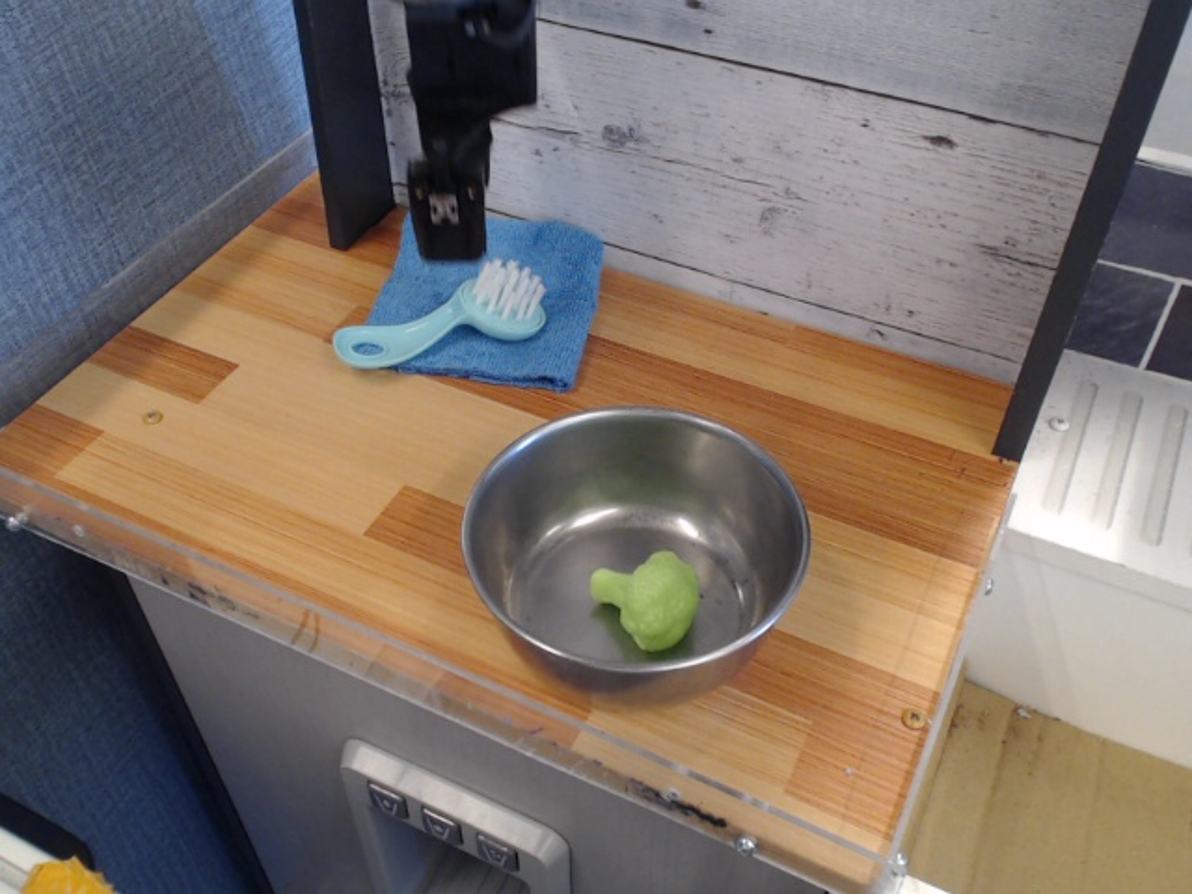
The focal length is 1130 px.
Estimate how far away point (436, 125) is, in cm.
42.3
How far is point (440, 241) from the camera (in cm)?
46.2
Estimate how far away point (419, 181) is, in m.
0.429
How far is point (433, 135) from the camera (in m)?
0.419
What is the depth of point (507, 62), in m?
0.424
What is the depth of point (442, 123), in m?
0.424
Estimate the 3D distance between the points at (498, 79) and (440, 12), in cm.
3.3
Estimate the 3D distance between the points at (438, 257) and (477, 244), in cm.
2.1
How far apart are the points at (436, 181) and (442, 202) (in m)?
0.008
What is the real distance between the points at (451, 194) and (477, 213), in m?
0.019
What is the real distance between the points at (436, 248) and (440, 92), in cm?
6.3
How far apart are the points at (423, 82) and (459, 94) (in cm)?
1.4
